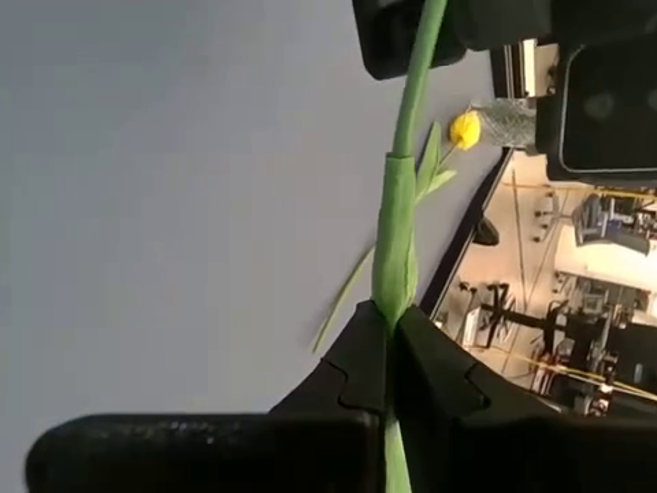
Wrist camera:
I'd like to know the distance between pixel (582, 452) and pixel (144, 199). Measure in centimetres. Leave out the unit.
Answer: 22.1
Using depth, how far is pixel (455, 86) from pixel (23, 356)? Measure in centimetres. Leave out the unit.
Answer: 45.6
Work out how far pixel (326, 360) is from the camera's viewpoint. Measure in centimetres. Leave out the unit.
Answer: 7.4
